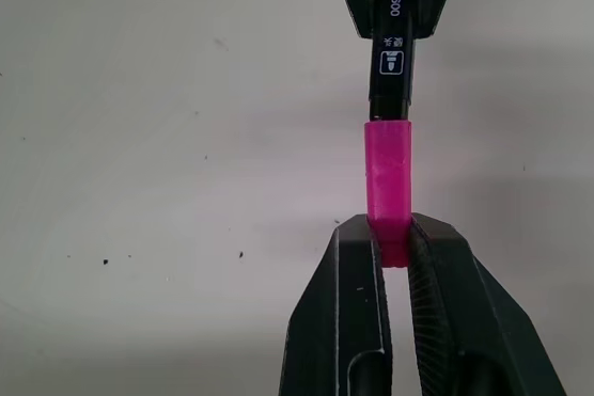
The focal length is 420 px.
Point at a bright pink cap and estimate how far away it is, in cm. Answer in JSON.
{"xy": [387, 177], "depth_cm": 9.4}
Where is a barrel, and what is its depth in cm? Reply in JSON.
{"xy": [392, 77], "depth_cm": 9.6}
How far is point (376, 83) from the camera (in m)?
0.097
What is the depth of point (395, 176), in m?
0.094
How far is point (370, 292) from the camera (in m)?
0.067
